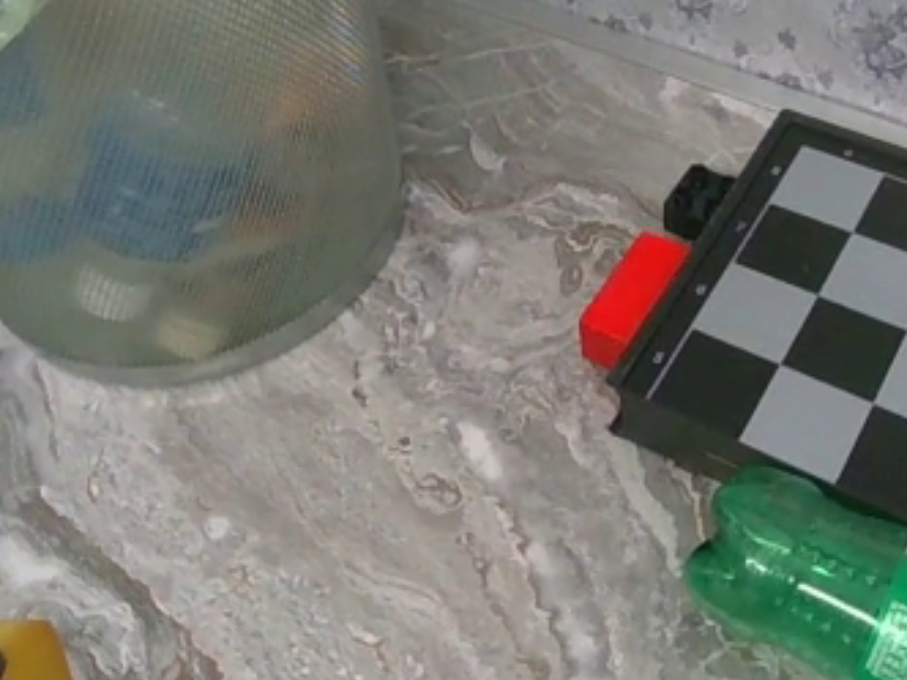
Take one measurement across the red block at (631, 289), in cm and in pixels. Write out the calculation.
Actual span ≈ 6.7 cm
Endpoints: (587, 359), (666, 237)
Span in pixels = √((666 − 587)² + (359 − 237)²) = 145 px
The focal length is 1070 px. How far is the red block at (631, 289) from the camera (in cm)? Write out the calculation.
Distance from the camera = focal length × actual span ÷ span in pixels = 1070 × 6.7 ÷ 145 = 49.4 cm
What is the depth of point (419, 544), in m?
0.438
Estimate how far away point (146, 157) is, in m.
0.375
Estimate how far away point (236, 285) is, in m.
0.448
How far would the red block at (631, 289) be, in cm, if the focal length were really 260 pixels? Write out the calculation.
Distance from the camera = focal length × actual span ÷ span in pixels = 260 × 6.7 ÷ 145 = 12.0 cm
